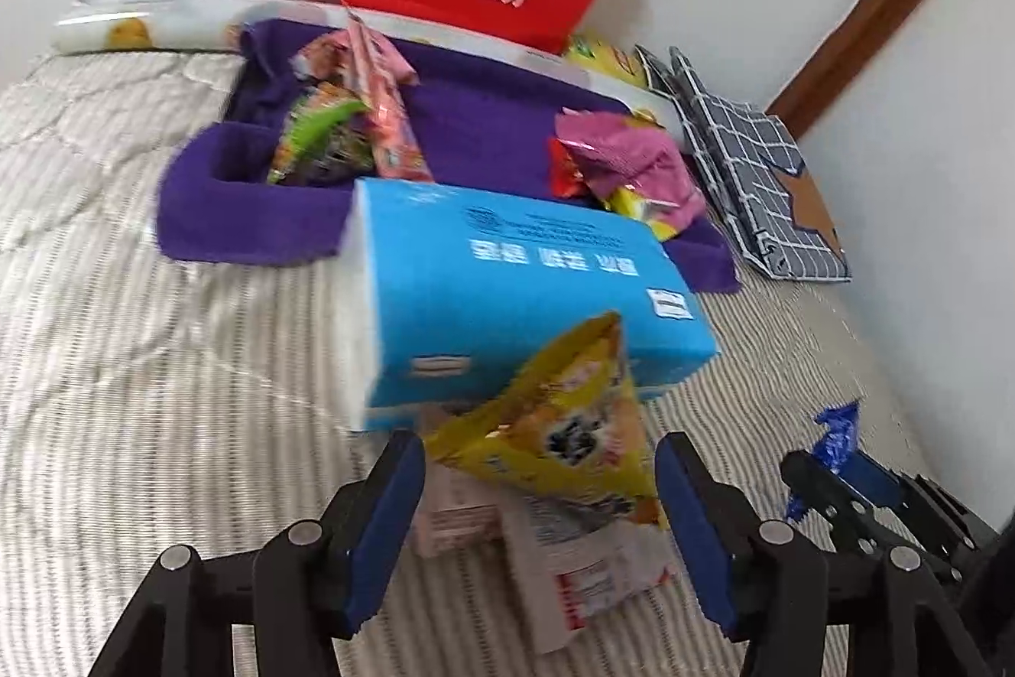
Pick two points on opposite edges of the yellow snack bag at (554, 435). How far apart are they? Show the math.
True size ≈ 6.3 cm
Endpoints: (440, 462), (638, 416)
Size in pixels = √((638 − 440)² + (462 − 416)²) = 203 px
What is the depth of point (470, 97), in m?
0.346
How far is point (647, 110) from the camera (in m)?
0.451
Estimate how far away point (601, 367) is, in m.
0.135
